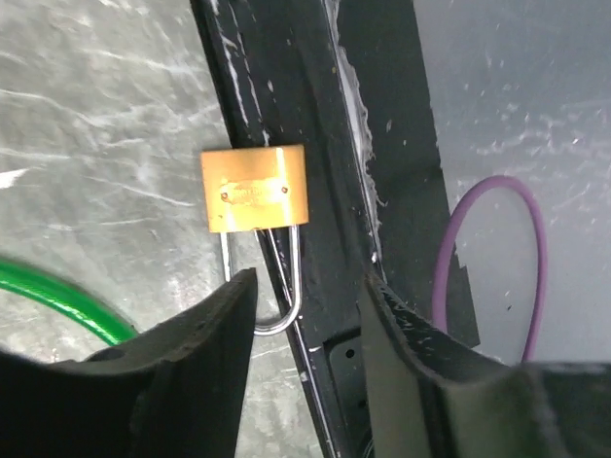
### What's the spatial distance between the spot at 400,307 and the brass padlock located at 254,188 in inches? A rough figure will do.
5 inches

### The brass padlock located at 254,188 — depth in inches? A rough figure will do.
9 inches

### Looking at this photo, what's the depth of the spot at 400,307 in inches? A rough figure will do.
4 inches

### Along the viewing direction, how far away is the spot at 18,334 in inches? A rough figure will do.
9 inches

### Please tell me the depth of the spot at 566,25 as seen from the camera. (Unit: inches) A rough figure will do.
11 inches

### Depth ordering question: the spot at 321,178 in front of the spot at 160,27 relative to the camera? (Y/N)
N

